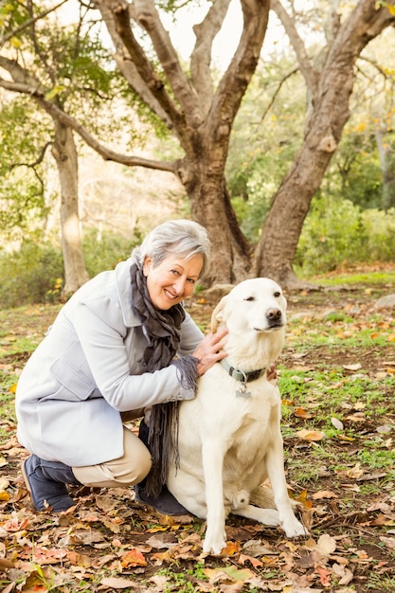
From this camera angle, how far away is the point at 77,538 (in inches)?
114

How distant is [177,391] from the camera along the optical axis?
9.95ft

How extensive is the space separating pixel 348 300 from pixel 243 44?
4.38 m

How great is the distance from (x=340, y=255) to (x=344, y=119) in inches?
279

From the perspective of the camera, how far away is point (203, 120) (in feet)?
34.0

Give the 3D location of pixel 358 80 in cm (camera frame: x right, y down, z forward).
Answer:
(399, -536, 1488)

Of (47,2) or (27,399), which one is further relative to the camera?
(47,2)

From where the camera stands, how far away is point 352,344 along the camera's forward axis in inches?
254

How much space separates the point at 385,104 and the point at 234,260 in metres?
12.8

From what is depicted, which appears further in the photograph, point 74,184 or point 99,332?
point 74,184

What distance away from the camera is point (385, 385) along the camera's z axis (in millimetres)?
5039

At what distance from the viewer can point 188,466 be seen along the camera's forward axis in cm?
320

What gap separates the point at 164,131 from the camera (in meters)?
15.1

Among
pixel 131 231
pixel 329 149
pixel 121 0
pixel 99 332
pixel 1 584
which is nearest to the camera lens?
pixel 1 584

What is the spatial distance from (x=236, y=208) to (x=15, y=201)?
1114 centimetres

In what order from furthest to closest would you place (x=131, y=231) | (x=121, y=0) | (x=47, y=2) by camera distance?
(x=131, y=231)
(x=47, y=2)
(x=121, y=0)

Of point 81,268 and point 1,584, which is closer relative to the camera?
point 1,584

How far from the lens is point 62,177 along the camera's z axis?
13945 mm

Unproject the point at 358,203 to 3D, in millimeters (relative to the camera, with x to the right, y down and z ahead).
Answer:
(6412, -3715, 23922)

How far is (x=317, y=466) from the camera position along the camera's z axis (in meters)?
3.79

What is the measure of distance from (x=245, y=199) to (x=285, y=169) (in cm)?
377

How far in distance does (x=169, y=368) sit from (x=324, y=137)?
26.5ft

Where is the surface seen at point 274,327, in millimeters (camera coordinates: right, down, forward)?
(355, 143, 2783)
